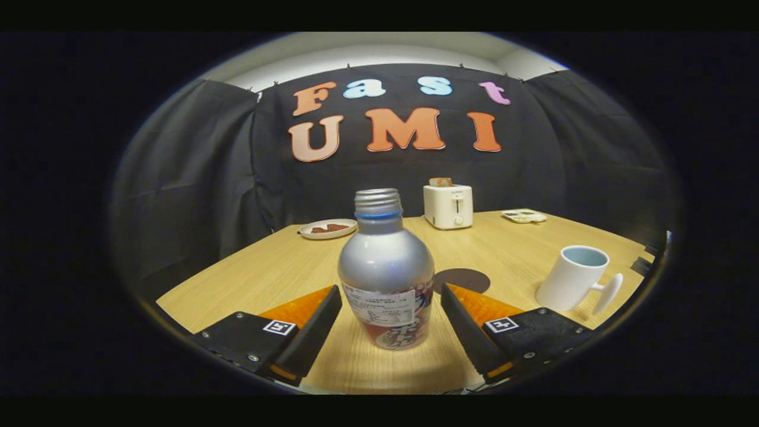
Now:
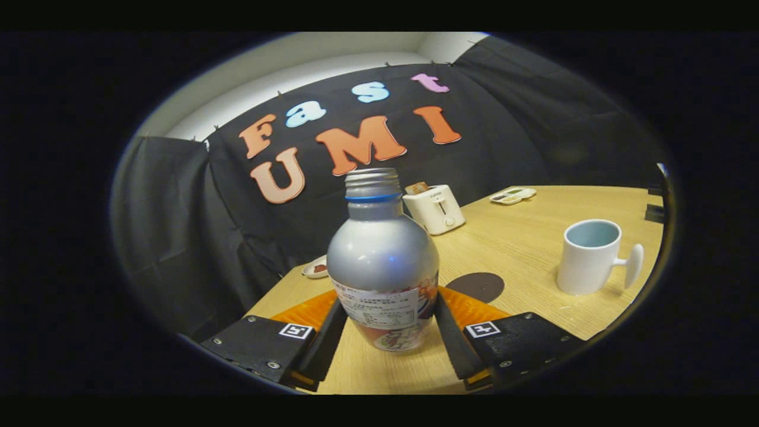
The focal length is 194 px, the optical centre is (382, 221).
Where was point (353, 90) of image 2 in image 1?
[419, 80]
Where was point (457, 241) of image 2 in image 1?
[458, 240]
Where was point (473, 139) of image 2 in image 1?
[511, 154]
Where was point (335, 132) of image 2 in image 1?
[386, 112]
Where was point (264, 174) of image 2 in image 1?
[302, 132]
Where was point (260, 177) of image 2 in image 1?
[297, 134]
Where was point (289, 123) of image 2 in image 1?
[346, 94]
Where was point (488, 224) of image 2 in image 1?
[492, 234]
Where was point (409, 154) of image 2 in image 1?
[445, 150]
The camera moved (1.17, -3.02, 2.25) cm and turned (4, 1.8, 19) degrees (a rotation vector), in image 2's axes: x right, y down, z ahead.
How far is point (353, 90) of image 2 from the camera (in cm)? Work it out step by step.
Same point in image 1: (419, 80)
Lens distortion: too large to triangulate
Depth ≈ 60.8 cm
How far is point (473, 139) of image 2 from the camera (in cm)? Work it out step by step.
Same point in image 1: (511, 154)
Lens distortion: too large to triangulate
Depth ≈ 63.7 cm
